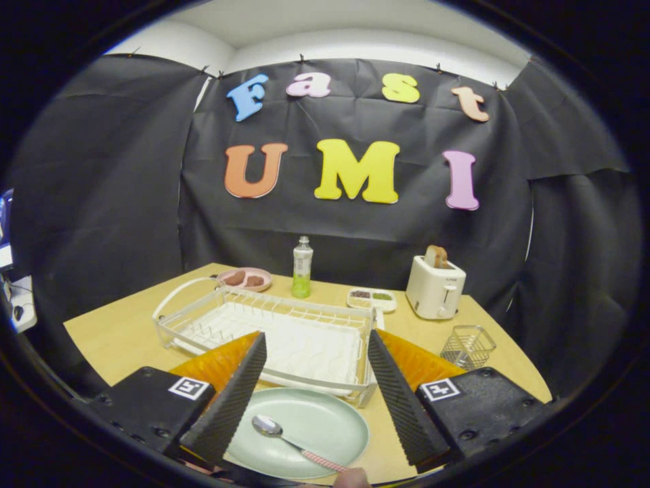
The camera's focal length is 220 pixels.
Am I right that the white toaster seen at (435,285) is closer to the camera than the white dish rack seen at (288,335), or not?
no

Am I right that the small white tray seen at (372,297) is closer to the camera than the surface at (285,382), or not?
no

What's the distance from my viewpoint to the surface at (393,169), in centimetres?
83.7 centimetres from the camera.

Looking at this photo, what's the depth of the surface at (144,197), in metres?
0.685 metres.

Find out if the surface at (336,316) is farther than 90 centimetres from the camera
no

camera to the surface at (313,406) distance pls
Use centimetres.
Depth: 21.8 centimetres.

